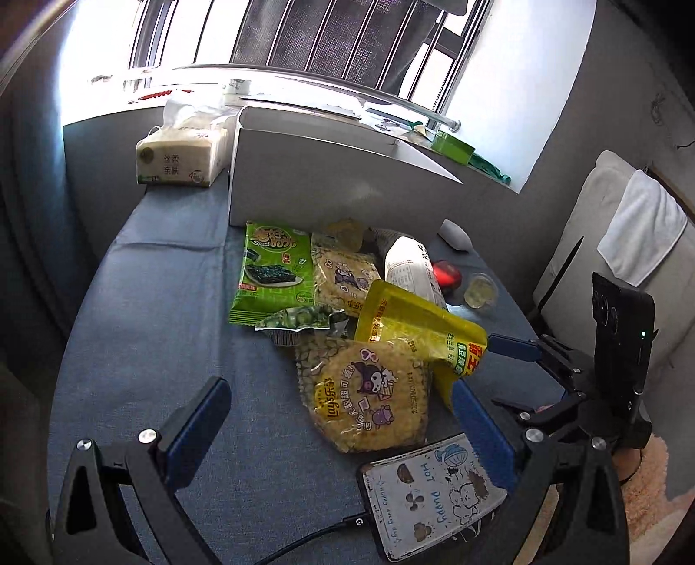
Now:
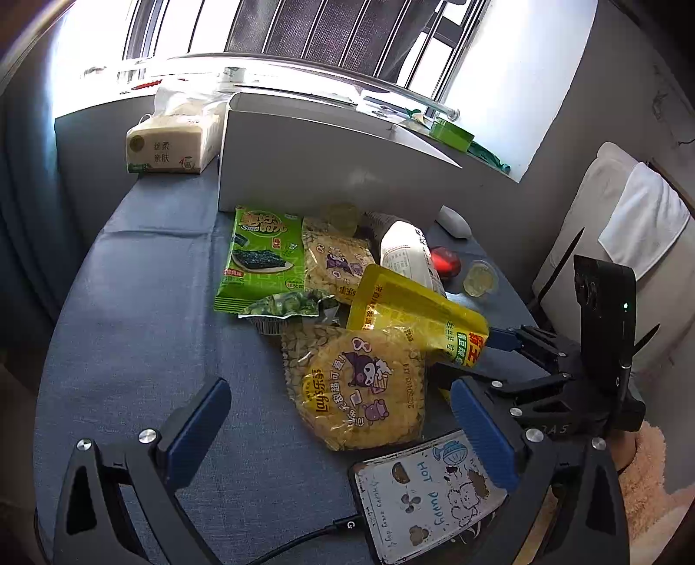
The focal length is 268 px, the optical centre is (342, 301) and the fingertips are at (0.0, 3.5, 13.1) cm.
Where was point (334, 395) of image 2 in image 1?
[344, 401]
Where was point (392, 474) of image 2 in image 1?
[397, 474]
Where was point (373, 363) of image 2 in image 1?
[379, 372]
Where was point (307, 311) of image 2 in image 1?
[318, 324]
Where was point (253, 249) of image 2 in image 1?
[264, 264]
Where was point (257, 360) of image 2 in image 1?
[272, 369]
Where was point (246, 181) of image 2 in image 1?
[255, 196]
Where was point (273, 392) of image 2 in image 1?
[287, 399]
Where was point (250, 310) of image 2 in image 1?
[265, 323]
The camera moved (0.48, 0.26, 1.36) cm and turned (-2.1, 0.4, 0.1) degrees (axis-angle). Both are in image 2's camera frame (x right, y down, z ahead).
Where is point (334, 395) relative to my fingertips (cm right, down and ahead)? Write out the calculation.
Same point in image 1: (344, 401)
Lens distortion: small
Without the rotation = (344, 401) rotated by (2.1, -0.4, -0.1) degrees = (342, 390)
Disparity in x = 342 - 334 = 8 px, too small to triangulate
Depth by eye ≈ 14.8 cm
Right of the camera ≈ -0.4 cm
Down from the camera ≈ 5.4 cm
Offset = (right, down, depth) - fingertips = (-0.4, 5.4, 14.8) - (0.0, 3.5, 13.1) = (-0.4, 1.9, 1.7) cm
Would the fingertips close on that exact spot? no
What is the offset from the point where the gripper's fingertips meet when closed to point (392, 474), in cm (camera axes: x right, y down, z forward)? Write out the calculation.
Same point in image 1: (397, 474)
Lens distortion: too large to triangulate
Depth by eye ≈ 13.6 cm
Right of the camera ≈ 3.1 cm
Down from the camera ≈ 10.5 cm
Offset = (right, down, depth) - fingertips = (3.1, 10.5, 13.6) - (0.0, 3.5, 13.1) = (3.1, 7.0, 0.5) cm
Would the fingertips close on that exact spot? no
